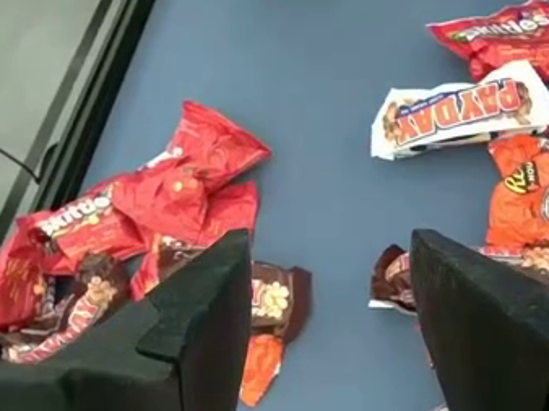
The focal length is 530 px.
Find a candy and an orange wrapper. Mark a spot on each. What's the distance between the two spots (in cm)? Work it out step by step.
Candy: pixel (460, 114), depth ≈ 27.4 cm
Orange wrapper: pixel (535, 163), depth ≈ 25.7 cm
Gap in the image plane ≈ 4.0 cm
Depth gap = 27.4 - 25.7 = 1.7 cm
Distance = √(gap in the image plane² + depth gap²) = √(4.0² + 1.7²) = 4.3 cm
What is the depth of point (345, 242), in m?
0.29
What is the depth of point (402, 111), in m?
0.29
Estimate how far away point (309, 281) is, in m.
0.29
